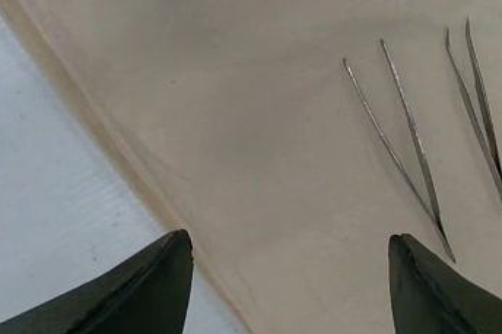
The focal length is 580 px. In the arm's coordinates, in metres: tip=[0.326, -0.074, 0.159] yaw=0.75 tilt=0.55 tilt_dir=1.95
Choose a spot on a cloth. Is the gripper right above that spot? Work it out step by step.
Cloth: at (194, 37)
Spot straight below the gripper: (242, 107)
Error right in the image ≈ -0.020 m
Error up in the image ≈ 0.035 m
Image right, in the arm's axes = (cos(yaw), sin(yaw)) = (cos(0.75), sin(0.75)) = (0.732, 0.682)
Image up, in the arm's axes = (-sin(yaw), cos(yaw)) = (-0.682, 0.732)
Move = error right × image right + error up × image up = -0.020 × (0.732, 0.682) + 0.035 × (-0.682, 0.732) = (-0.039, 0.012) m
New position = tip + move = (0.326, -0.074) + (-0.039, 0.012) = (0.287, -0.062) m
Length of the move = √((-0.039)² + 0.012²) = 0.041 m
Lined up (within 0.02 m)? 0.041 ≥ 0.02, so no
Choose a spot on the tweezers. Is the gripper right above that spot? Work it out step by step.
Tweezers: at (432, 209)
Spot straight below the gripper: (242, 107)
Error right in the image ≈ 0.106 m
Error up in the image ≈ -0.066 m
Image right, in the arm's axes = (cos(yaw), sin(yaw)) = (cos(0.75), sin(0.75)) = (0.732, 0.682)
Image up, in the arm's axes = (-sin(yaw), cos(yaw)) = (-0.682, 0.732)
Move = error right × image right + error up × image up = 0.106 × (0.732, 0.682) + (-0.066) × (-0.682, 0.732) = (0.123, 0.024) m
New position = tip + move = (0.326, -0.074) + (0.123, 0.024) = (0.449, -0.050) m
Length of the move = √(0.123² + 0.024²) = 0.125 m
Lined up (within 0.02 m)? 0.125 ≥ 0.02, so no
